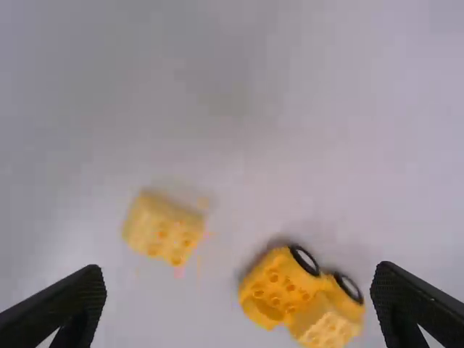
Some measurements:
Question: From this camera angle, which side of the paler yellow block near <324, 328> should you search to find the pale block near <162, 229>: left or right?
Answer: Left.

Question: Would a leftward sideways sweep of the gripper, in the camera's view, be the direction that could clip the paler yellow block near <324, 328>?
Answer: No.

